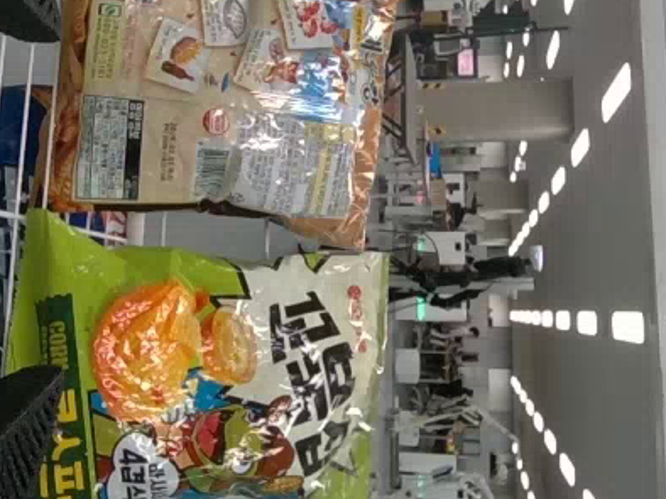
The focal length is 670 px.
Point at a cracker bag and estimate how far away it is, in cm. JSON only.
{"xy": [222, 378], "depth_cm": 37.7}
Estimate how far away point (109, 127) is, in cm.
37.4
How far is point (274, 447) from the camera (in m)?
0.38
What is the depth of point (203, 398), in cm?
36.7
